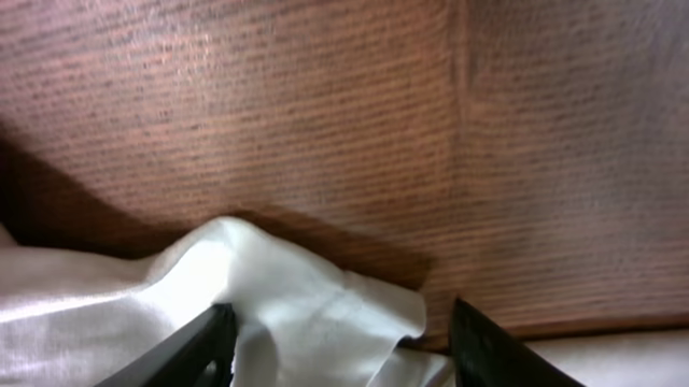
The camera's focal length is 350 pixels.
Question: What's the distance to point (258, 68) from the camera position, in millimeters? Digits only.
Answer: 68

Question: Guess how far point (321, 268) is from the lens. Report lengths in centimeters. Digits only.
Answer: 8.4

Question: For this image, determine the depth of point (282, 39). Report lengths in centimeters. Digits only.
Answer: 6.5

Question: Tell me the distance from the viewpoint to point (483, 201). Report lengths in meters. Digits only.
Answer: 0.081

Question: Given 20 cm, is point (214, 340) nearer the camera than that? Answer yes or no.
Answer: Yes.

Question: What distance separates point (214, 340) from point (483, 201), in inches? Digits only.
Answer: 2.8

